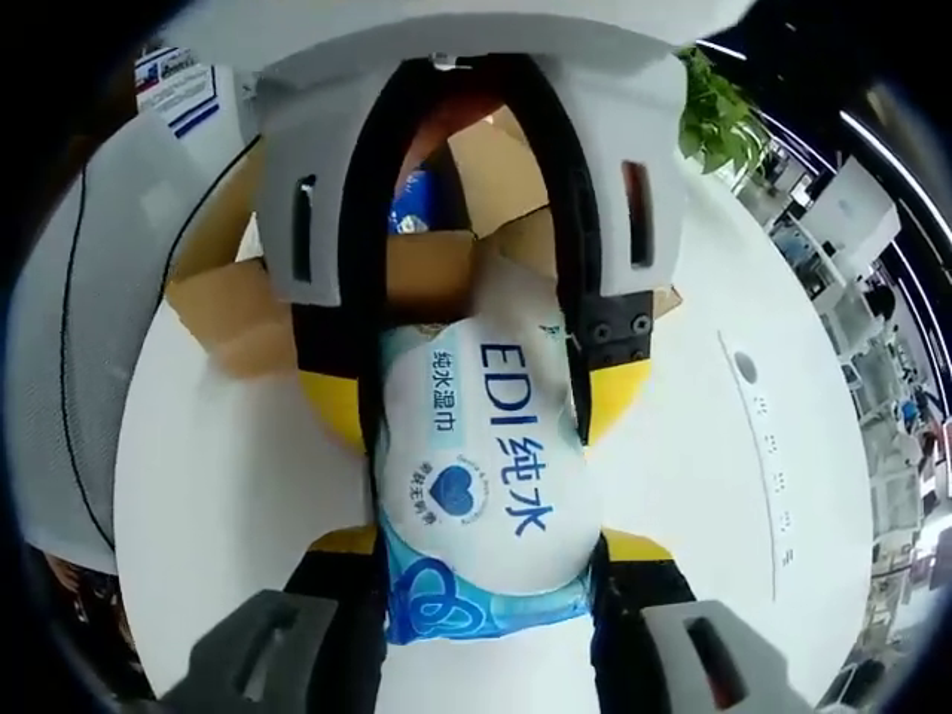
Measured across, the pack comes to 70 mm.
